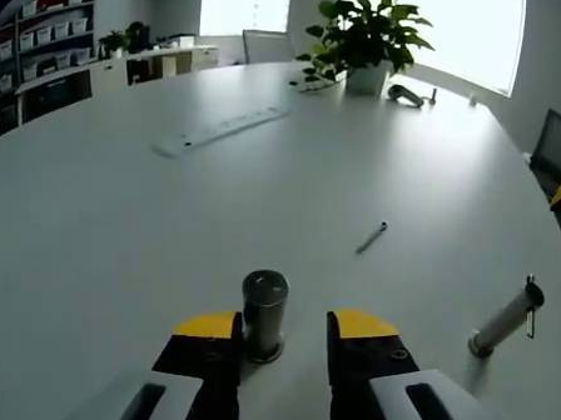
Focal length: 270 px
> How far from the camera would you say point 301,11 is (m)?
2.252
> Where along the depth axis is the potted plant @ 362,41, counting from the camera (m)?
0.652
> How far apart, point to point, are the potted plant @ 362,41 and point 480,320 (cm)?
77.6
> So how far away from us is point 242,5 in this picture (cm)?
270.3
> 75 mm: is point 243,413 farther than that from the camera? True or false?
True
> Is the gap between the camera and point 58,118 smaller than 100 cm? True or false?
True
